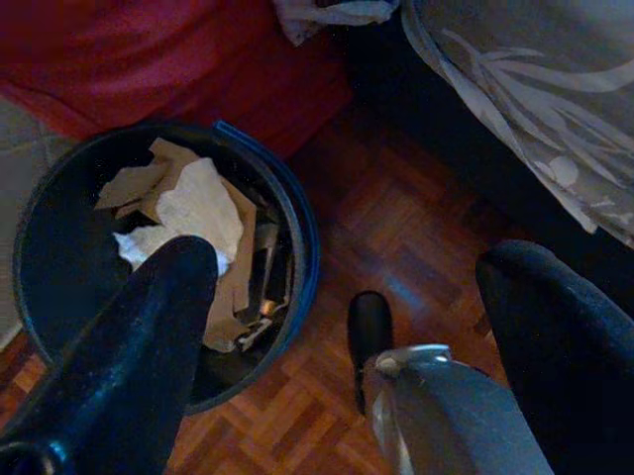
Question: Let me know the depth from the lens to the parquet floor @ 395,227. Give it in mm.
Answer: 615

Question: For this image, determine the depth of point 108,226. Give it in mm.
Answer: 432

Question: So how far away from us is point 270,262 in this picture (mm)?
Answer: 412

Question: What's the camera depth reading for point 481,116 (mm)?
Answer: 359

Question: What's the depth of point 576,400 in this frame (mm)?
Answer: 67

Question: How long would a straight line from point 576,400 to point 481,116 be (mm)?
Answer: 337

